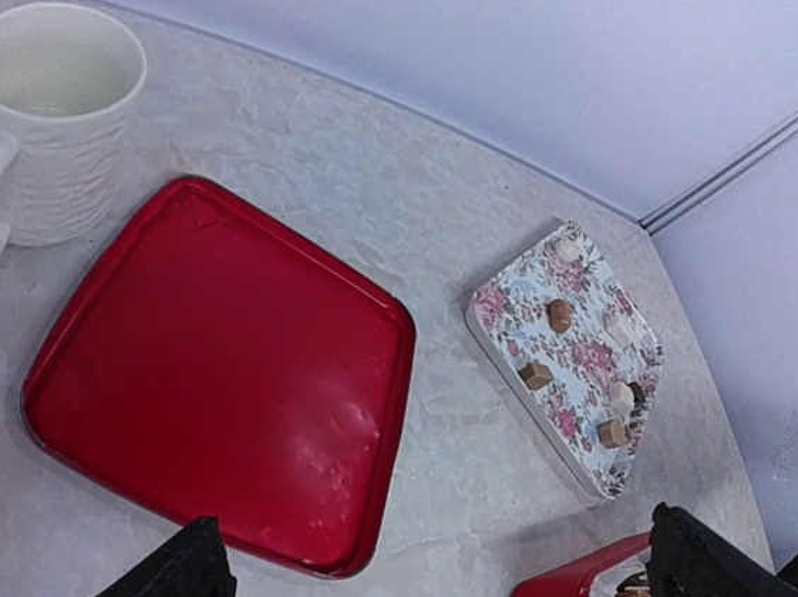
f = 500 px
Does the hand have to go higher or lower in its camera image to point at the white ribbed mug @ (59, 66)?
up
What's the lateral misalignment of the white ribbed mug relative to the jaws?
left: 196 millimetres
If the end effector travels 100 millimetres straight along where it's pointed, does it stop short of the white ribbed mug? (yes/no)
yes
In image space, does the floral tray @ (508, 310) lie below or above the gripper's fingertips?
above
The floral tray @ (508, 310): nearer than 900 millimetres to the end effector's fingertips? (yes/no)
yes
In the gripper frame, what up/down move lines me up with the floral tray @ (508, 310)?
down: 112 millimetres
